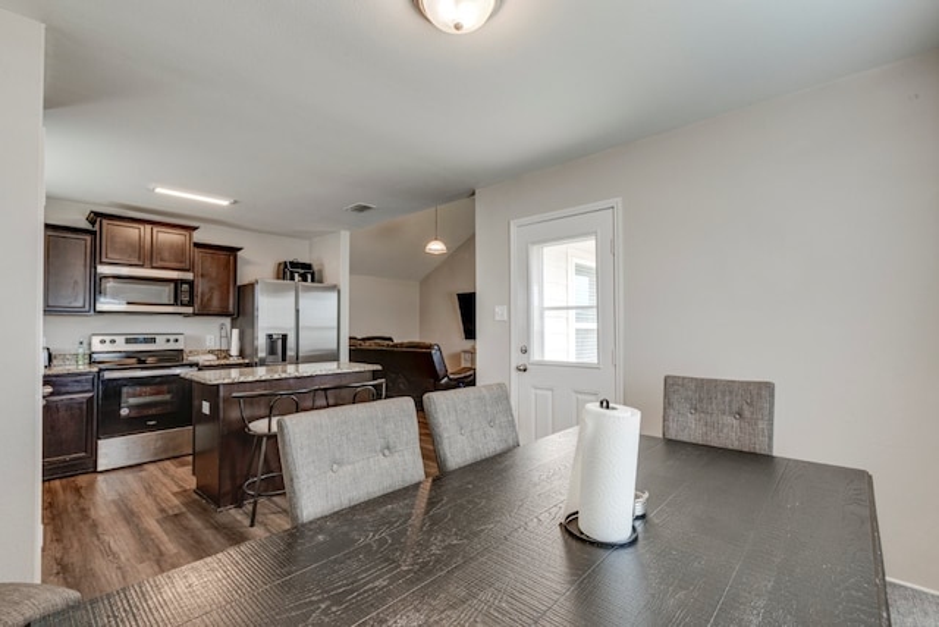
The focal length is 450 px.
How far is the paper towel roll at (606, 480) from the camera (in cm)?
96.1
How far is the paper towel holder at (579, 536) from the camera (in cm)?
101.3
